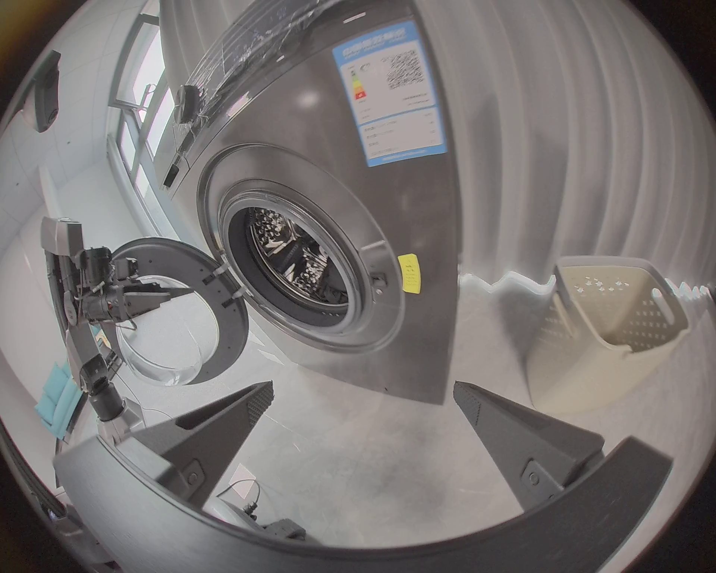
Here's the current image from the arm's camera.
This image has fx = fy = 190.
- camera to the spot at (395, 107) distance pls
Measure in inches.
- Around 4.5 inches
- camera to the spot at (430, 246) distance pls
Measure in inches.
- Around 7.3 inches
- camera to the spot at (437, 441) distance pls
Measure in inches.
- Around 16.0 inches
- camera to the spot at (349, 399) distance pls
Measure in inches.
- Around 22.7 inches
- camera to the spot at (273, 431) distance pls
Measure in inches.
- Around 21.0 inches
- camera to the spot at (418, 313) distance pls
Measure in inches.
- Around 10.1 inches
